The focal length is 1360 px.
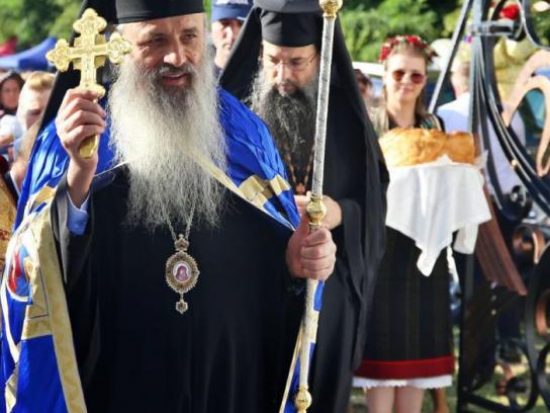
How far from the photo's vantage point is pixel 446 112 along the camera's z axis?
8.61 m

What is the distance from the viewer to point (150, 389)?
376 cm

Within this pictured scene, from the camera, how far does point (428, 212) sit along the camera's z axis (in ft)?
22.1

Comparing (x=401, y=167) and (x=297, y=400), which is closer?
(x=297, y=400)

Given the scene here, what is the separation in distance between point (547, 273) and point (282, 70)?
225 cm

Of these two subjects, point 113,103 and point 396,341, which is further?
point 396,341

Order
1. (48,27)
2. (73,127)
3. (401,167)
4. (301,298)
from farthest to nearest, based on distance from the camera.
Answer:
(48,27)
(401,167)
(301,298)
(73,127)

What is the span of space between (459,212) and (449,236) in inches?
5.1

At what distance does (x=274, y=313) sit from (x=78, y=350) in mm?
588

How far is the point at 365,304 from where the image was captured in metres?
5.57

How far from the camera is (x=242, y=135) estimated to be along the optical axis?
4.00 m

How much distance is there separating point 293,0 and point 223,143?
166 cm

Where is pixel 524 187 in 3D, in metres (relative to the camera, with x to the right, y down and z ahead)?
(1.28, -0.10, 7.05)

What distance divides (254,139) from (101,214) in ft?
1.78

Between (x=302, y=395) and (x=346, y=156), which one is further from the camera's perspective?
(x=346, y=156)

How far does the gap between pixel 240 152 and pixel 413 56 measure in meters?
2.88

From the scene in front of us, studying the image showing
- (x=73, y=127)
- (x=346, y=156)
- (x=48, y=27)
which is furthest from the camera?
(x=48, y=27)

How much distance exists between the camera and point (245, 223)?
12.7ft

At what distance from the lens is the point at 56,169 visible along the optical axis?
11.9 ft

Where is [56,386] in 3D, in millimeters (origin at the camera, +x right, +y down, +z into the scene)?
(-584, 478, 3638)

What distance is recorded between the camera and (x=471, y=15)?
738 cm

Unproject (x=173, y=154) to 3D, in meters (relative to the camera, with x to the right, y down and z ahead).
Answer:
(-0.28, -0.14, 3.78)

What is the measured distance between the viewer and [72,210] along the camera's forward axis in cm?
349
